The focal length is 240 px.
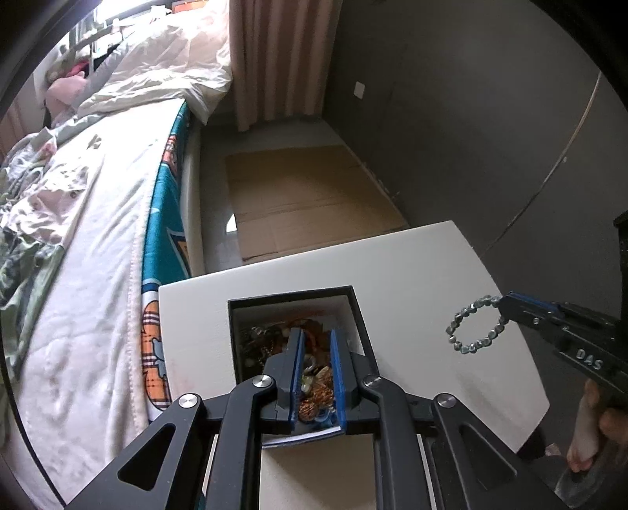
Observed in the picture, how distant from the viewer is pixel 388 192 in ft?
3.46

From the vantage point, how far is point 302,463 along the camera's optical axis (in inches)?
6.45

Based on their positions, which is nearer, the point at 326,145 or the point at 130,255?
the point at 130,255

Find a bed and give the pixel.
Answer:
(97, 220)

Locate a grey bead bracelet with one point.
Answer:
(474, 325)

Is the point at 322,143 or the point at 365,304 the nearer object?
the point at 365,304

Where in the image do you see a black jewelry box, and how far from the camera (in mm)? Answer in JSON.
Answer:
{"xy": [356, 310], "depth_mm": 194}

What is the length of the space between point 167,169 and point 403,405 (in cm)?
50.5

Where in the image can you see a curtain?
(283, 55)

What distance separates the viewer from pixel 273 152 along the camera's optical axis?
116.5cm

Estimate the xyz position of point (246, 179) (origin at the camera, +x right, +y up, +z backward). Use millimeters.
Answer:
(-315, 427, -1016)

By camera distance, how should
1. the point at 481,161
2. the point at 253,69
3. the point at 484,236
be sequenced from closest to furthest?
the point at 481,161
the point at 484,236
the point at 253,69

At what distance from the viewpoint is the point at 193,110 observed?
26.35 inches

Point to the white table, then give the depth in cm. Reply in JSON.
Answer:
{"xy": [412, 270], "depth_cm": 29.2}

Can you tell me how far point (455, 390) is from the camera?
8.40 inches

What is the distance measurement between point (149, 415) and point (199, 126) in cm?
108.6

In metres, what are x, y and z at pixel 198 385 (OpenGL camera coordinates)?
(-0.109, -0.104, -0.188)

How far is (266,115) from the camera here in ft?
4.06

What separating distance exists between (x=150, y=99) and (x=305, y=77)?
3.136 ft

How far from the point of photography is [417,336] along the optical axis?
0.25m

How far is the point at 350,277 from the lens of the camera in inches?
10.83

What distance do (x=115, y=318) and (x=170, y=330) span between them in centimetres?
7.9

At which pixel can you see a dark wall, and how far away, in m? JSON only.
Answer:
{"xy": [491, 117], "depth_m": 0.454}
